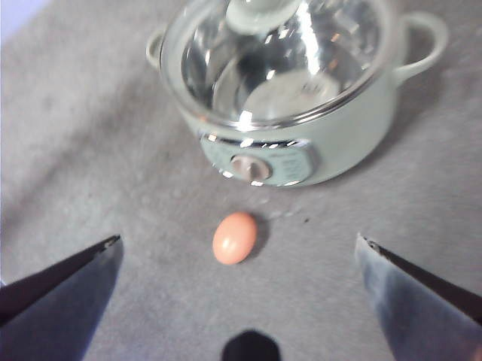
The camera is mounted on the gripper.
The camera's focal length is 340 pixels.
How big is the gap between the gripper tips and the egg at (235, 235), in centimeters? -> 22.0 cm
Give me the fingertip distance to the lid at (248, 64). Report lengths in centimeters. -> 35.3 cm
which way to nudge the arm for the pot at (283, 86), left or right -> right
